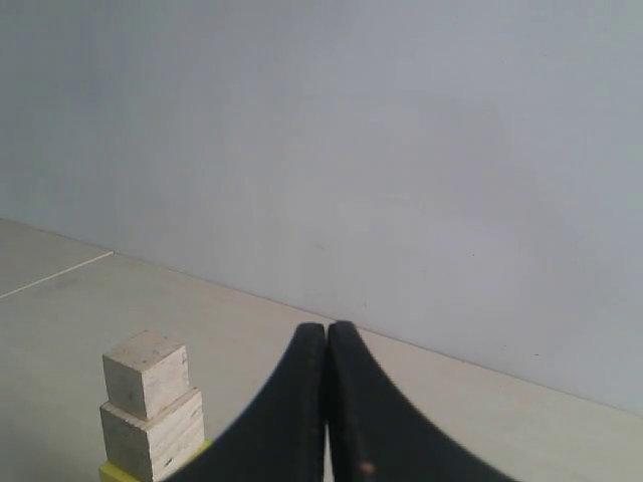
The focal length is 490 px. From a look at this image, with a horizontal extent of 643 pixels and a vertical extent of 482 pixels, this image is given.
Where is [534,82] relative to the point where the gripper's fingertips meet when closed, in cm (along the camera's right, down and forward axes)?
(24.6, -19.4, 45.5)

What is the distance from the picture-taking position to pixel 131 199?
3.338 feet

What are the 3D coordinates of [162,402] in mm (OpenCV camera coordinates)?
(-109, 125, 346)

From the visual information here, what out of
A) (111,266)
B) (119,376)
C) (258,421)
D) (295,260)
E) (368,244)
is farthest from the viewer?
(111,266)

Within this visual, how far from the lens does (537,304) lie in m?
0.652

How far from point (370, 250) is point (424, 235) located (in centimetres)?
9.4

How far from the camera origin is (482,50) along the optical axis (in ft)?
1.947

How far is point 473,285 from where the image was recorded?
2.262 feet

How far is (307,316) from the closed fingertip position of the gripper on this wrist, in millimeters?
730

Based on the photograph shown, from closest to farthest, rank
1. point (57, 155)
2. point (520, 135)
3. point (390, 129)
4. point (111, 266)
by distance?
point (520, 135), point (390, 129), point (111, 266), point (57, 155)

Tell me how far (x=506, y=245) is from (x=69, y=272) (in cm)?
81.5

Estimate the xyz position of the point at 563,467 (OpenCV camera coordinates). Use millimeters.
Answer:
(267, 269, 548)

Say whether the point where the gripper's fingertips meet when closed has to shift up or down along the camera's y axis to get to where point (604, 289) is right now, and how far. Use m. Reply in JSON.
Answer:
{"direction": "down", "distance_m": 0.048}

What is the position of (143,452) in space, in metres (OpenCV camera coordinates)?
(-0.119, 0.155, 0.336)

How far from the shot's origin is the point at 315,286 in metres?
0.838

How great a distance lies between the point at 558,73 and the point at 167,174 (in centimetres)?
67.8

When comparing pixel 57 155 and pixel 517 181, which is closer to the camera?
pixel 517 181

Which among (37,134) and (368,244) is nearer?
(368,244)

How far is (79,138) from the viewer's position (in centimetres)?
104.0

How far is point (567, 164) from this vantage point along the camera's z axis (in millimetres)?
583

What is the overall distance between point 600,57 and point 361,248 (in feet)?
1.300

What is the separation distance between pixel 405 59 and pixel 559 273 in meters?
0.334

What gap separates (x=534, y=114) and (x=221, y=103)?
1.584ft

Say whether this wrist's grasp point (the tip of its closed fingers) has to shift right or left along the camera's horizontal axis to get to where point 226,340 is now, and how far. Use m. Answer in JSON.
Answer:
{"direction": "left", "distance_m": 0.146}

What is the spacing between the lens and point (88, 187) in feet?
3.540

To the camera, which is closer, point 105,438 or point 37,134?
point 105,438

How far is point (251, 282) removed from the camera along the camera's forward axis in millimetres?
913
